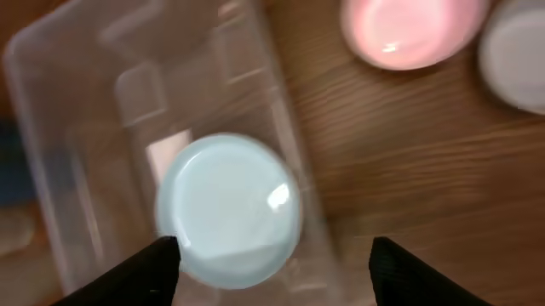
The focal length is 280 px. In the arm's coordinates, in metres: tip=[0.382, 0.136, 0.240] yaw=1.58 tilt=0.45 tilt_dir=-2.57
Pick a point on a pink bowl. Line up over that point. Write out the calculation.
Pink bowl: pixel (405, 34)
Spot straight below the gripper: (322, 171)
Offset right in the picture ≈ 0.089 m
Offset up in the picture ≈ 0.155 m
Picture right, in the arm's axes = (cos(yaw), sin(yaw)) = (cos(1.58), sin(1.58)) = (-0.009, 1.000)
Picture up, in the arm's axes = (-sin(yaw), cos(yaw)) = (-1.000, -0.009)
Move = offset right * picture right + offset up * picture up = 0.089 * (-0.009, 1.000) + 0.155 * (-1.000, -0.009) = (-0.156, 0.088) m
Goal = tip + move = (0.382, 0.136) + (-0.156, 0.088) = (0.226, 0.224) m
Length of the move = sqrt((-0.156)^2 + 0.088^2) = 0.179 m
Lined up before moving (within 0.02 m)? 0.179 >= 0.02, so no
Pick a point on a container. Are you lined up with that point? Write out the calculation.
Container: pixel (134, 71)
Spot straight below the gripper: (322, 171)
Offset right in the picture ≈ -0.274 m
Offset up in the picture ≈ 0.138 m
Picture right, in the arm's axes = (cos(yaw), sin(yaw)) = (cos(1.58), sin(1.58)) = (-0.009, 1.000)
Picture up, in the arm's axes = (-sin(yaw), cos(yaw)) = (-1.000, -0.009)
Move = offset right * picture right + offset up * picture up = -0.274 * (-0.009, 1.000) + 0.138 * (-1.000, -0.009) = (-0.136, -0.275) m
Goal = tip + move = (0.382, 0.136) + (-0.136, -0.275) = (0.246, -0.139) m
Length of the move = sqrt((-0.136)^2 + (-0.275)^2) = 0.307 m
Lined up (within 0.02 m)? 0.307 >= 0.02, so no
